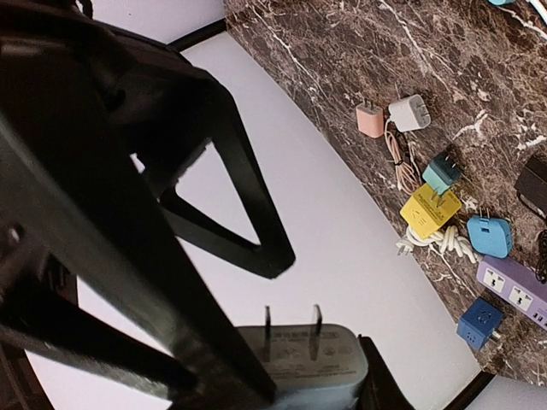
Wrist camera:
Distance from camera to the surface at <345, 249> minus distance to the surface at <218, 91>: what is it?
19.5 inches
Does the surface at <225, 218> or the surface at <353, 364> sit farther from the camera?
the surface at <225, 218>
Which one is less deep in the scene, the surface at <133, 106> or the surface at <379, 213>?
the surface at <133, 106>
What distance is the surface at <475, 47> from the camera at?
8.1 inches
Straight-line distance, the surface at <133, 106> to the surface at <218, 91>?
1.4 inches
If you measured straight from the surface at <379, 213> to the surface at <353, 364> with a ruler, what would you get?
23.2 inches
